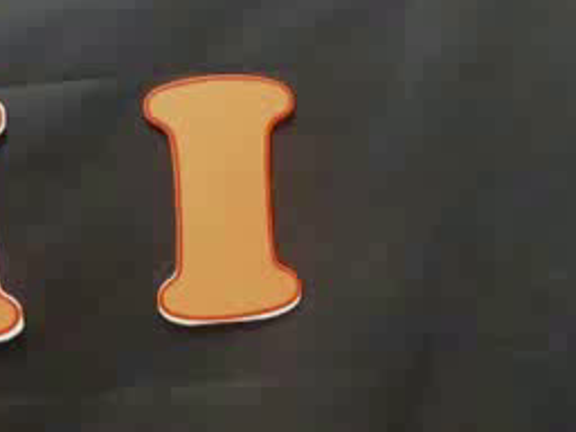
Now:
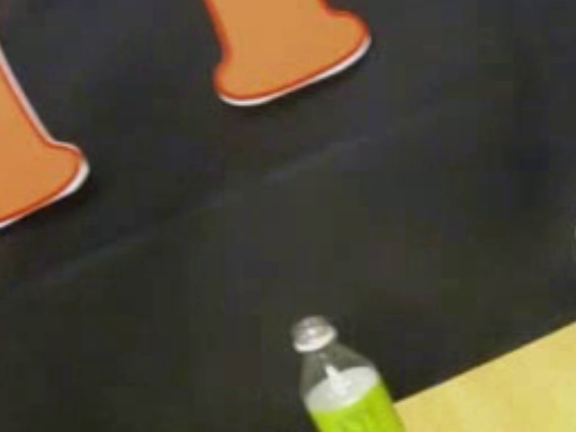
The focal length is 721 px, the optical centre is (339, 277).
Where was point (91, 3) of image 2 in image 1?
[81, 181]
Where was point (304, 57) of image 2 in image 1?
[240, 297]
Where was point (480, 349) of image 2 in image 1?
out of view
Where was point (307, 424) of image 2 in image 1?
out of view
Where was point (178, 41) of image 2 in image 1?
[141, 244]
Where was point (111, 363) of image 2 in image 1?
out of view
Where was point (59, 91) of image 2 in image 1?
[24, 248]
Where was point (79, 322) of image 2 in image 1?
out of view
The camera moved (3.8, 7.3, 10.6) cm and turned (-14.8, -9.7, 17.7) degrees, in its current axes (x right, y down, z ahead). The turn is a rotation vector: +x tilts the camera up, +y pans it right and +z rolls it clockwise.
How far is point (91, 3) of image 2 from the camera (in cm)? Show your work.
In image 1: (81, 181)
Lens distortion: too large to triangulate
Depth by eye ≈ 66.0 cm
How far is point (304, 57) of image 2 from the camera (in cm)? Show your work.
In image 1: (240, 297)
Lens distortion: too large to triangulate
Depth by eye ≈ 70.4 cm
